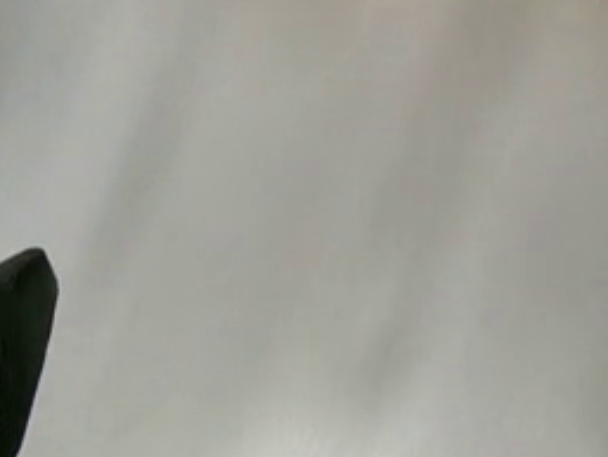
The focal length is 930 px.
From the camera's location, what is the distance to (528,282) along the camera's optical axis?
0.320m

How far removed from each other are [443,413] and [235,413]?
0.287 feet

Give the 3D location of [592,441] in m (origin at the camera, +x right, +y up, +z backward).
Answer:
(0.092, -0.068, -0.298)

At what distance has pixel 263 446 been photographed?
1.183 ft

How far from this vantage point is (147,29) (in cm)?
44.5

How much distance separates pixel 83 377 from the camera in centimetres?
41.5

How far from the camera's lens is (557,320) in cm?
31.1

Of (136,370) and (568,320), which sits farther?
(136,370)

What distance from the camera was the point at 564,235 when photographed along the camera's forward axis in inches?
12.45

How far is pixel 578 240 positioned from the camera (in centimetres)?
31.4

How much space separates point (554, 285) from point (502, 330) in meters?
0.024

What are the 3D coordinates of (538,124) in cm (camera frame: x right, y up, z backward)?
(8.5, 3.8, -33.0)

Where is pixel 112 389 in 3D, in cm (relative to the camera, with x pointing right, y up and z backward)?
(-8.1, -6.7, -40.5)

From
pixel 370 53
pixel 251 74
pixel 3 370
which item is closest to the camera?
pixel 3 370

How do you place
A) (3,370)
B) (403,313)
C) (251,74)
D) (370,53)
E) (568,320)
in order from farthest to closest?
(251,74)
(370,53)
(403,313)
(568,320)
(3,370)

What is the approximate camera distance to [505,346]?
319 mm

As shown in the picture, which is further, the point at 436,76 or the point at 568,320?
the point at 436,76

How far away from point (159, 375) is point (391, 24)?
0.568ft

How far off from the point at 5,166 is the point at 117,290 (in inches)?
4.20

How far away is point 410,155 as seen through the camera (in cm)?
35.5

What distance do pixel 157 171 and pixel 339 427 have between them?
146 mm

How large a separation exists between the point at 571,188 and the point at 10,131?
293 millimetres

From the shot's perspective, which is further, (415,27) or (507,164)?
(415,27)
